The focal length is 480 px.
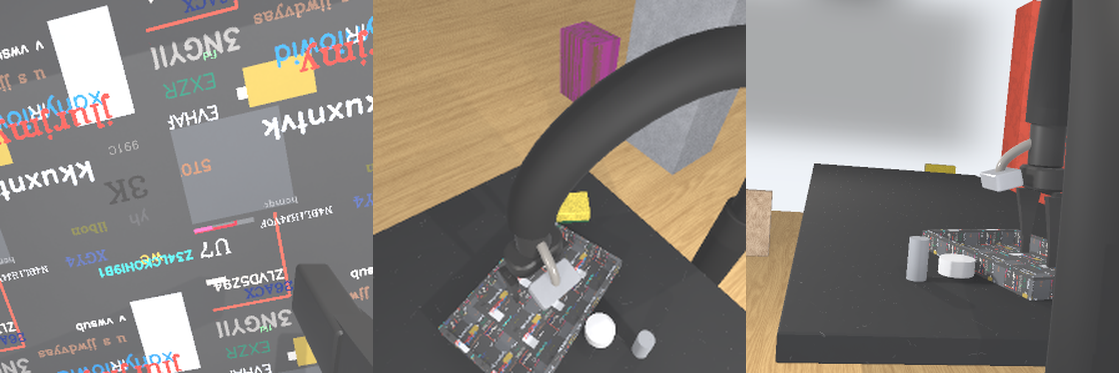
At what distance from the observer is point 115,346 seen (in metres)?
0.135

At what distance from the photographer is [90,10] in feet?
0.343

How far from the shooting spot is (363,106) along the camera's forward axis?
115 millimetres

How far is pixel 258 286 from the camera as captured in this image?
13.0cm

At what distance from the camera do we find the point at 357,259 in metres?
0.129

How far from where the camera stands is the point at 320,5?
4.21 inches

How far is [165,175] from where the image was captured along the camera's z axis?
119mm

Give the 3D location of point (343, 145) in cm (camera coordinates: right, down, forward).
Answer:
(3.8, -1.0, 11.8)

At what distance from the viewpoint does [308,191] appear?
122 millimetres

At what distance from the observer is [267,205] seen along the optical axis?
122mm
